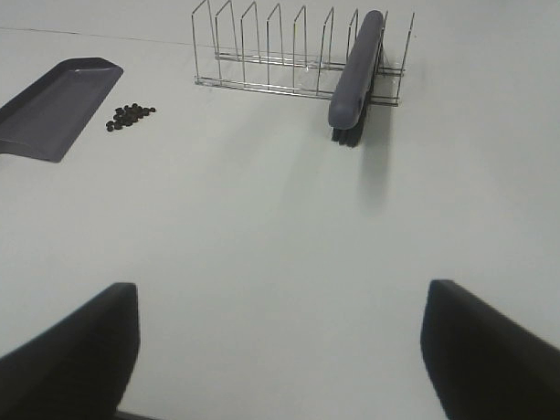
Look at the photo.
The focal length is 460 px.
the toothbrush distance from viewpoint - no toothbrush visible
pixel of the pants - no pants in view
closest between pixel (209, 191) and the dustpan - pixel (209, 191)
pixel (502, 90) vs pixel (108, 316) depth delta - 55.1 cm
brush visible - yes
